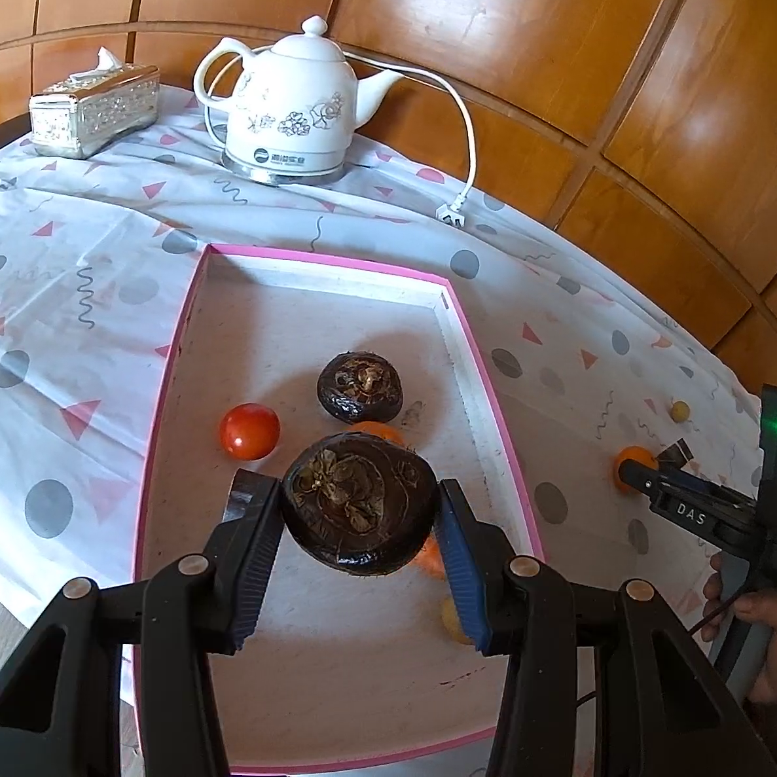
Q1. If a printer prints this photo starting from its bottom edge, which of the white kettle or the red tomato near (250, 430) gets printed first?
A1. the red tomato

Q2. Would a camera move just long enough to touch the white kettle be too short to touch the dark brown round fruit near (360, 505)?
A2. no

